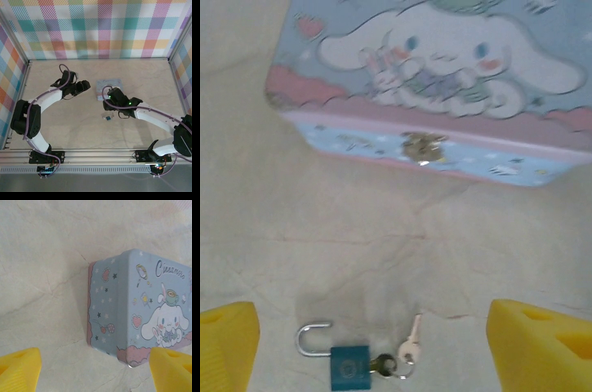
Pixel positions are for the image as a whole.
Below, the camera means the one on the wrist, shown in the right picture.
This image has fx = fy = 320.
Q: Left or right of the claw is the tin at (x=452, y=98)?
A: From what I can see, right.
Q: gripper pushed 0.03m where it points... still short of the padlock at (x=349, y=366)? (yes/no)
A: Yes
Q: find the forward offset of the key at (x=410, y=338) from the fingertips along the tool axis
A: Still 7.4cm.
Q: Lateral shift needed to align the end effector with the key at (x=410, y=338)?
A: I'd say 2.6cm to the right.
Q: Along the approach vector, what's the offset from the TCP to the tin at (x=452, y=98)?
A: About 9.1cm along the axis.
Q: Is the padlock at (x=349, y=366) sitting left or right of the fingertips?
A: My answer: left.
